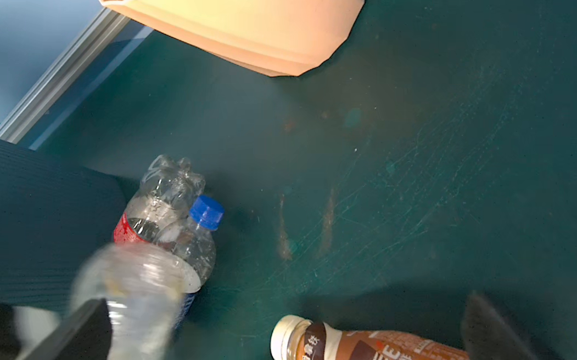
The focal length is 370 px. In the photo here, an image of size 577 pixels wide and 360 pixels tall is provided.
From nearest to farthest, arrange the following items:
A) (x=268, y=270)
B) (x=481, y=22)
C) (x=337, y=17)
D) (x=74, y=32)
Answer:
(x=481, y=22) → (x=337, y=17) → (x=268, y=270) → (x=74, y=32)

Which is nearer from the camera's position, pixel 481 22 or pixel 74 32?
pixel 481 22

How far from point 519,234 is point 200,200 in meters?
0.25

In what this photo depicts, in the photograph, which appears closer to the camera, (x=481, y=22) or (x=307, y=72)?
(x=481, y=22)

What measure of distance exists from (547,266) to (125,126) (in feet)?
1.70

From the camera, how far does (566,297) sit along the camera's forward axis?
0.22 m

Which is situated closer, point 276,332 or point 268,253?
point 276,332

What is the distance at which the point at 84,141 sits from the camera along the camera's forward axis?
0.61 meters

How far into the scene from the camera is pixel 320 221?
32.2 centimetres

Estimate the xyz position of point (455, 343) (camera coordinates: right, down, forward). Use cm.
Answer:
(10.2, 9.1, 25.4)

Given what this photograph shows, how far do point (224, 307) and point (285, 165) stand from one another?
13.5cm

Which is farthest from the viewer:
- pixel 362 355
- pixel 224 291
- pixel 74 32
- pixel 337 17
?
pixel 74 32

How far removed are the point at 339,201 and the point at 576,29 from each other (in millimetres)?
198

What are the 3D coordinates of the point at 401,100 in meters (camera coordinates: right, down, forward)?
(0.091, -0.062, 0.296)

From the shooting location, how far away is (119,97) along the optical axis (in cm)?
57.2

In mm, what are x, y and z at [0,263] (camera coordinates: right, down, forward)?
(-273, 71, 358)

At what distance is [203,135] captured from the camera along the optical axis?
0.43m

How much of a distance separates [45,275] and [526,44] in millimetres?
477

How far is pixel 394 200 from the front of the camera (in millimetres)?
289

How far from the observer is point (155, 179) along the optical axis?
36.4 centimetres

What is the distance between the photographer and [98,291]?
224 mm

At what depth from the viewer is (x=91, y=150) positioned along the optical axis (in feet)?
1.93

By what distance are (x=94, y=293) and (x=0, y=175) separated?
242 mm
